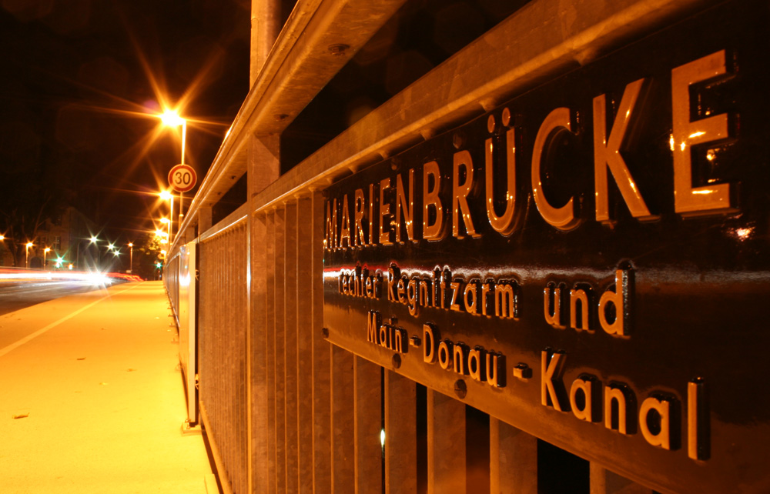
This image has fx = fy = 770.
The image puts the vertical railing bar at x=319, y=358 at a depth of 4.6 feet.
